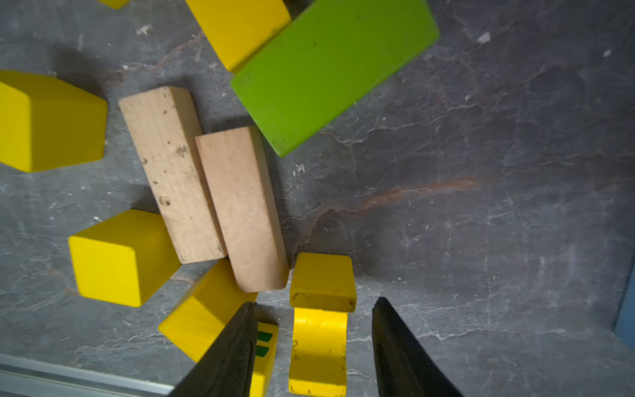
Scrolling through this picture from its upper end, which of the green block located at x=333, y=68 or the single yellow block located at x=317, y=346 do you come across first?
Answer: the green block
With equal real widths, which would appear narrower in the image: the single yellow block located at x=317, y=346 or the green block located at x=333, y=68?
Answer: the single yellow block
